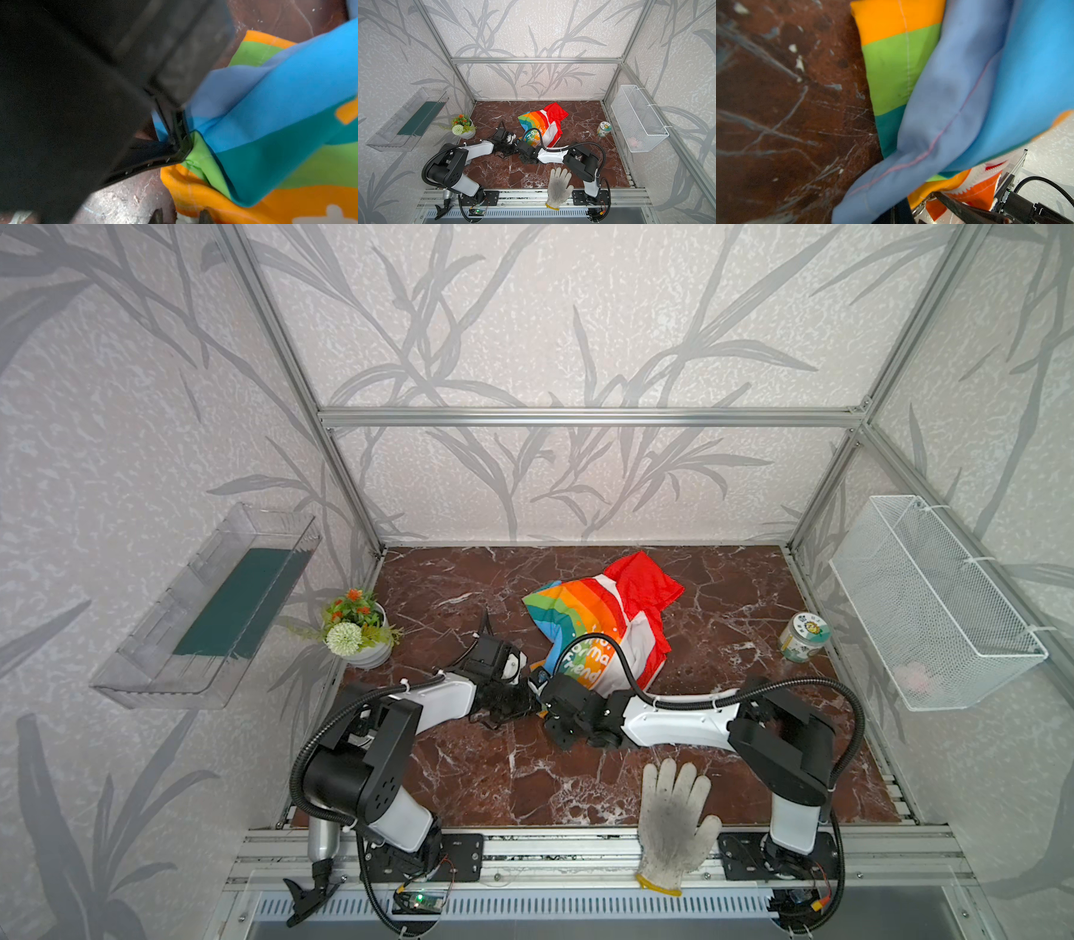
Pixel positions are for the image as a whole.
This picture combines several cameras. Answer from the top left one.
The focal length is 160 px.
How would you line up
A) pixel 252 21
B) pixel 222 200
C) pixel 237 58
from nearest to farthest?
pixel 222 200
pixel 237 58
pixel 252 21

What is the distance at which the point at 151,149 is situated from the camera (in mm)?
93

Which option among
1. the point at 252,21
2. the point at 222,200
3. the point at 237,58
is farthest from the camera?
the point at 252,21

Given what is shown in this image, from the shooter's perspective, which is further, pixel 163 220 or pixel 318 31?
pixel 318 31

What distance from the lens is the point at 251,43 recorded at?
121mm

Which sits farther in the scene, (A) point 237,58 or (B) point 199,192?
(A) point 237,58

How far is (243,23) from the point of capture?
14.4cm

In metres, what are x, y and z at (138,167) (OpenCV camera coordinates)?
(-0.021, 0.027, 0.081)

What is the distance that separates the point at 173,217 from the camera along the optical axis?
0.11 meters

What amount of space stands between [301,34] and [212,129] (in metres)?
0.11

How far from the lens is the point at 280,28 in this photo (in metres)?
0.14

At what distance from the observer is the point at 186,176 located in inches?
4.21

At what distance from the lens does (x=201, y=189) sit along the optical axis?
0.329 ft

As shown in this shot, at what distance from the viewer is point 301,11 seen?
145 millimetres

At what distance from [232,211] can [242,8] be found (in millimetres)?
153

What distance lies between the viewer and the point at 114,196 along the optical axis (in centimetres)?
11.3

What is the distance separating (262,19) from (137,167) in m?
0.15

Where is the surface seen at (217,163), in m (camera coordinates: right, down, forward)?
(0.025, 0.032, 0.103)

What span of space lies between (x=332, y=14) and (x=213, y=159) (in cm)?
15.7

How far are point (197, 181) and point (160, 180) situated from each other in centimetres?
2.8

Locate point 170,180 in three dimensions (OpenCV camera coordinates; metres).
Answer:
(-0.006, 0.043, 0.104)

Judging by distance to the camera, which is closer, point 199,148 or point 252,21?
point 199,148
